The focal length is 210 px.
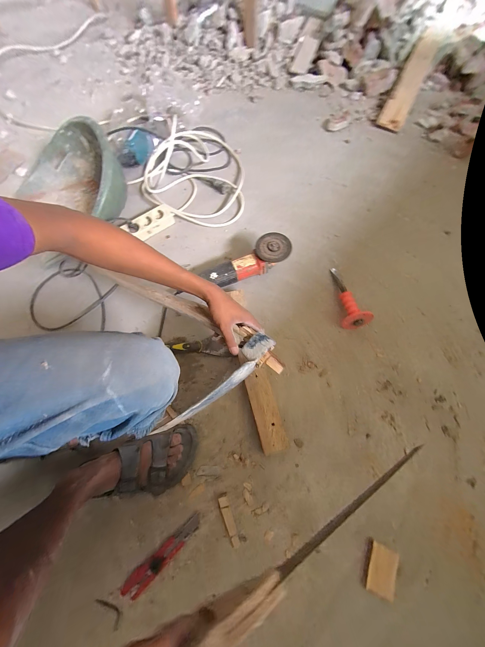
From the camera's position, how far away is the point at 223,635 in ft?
0.658

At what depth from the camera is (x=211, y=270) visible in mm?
589

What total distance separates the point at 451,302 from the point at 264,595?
0.785m

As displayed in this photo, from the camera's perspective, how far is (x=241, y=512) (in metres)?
0.441

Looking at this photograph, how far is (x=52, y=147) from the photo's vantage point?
0.742 metres

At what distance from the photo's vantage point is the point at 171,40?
1102 mm

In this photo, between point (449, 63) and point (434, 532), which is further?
point (449, 63)

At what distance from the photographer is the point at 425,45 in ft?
3.294

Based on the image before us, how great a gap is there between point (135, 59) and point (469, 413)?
198.3 cm

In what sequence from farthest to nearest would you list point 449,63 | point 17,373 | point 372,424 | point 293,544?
point 449,63, point 372,424, point 293,544, point 17,373

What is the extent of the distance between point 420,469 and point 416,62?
171.2 centimetres

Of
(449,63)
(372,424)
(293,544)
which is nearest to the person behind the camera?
(293,544)

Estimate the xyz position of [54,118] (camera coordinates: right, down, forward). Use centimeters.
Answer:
(-80.1, -87.2, 88.8)

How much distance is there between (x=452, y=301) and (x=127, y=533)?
1.005 meters

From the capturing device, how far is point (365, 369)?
0.541 metres

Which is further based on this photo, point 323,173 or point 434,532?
point 323,173

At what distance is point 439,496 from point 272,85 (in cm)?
166.0

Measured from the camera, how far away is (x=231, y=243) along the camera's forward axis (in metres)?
0.696

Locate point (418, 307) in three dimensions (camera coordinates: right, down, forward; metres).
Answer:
(0.514, -0.046, 0.609)

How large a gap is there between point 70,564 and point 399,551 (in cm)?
66.1

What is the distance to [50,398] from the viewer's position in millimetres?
233

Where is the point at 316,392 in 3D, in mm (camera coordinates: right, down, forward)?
(187, 176, 531)

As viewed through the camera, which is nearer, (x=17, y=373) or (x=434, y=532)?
(x=17, y=373)
